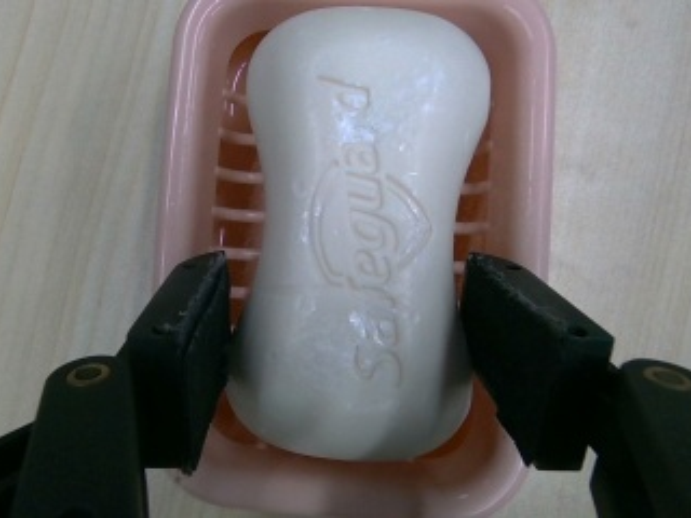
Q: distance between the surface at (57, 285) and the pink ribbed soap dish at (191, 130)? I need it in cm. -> 6.5 cm
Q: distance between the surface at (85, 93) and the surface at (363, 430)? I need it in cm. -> 12.2 cm
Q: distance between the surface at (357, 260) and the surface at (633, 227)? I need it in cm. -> 9.4 cm
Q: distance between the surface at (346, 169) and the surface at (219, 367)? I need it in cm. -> 4.2 cm
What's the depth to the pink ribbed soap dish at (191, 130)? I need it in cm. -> 10.6 cm
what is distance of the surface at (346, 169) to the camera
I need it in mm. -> 83 mm
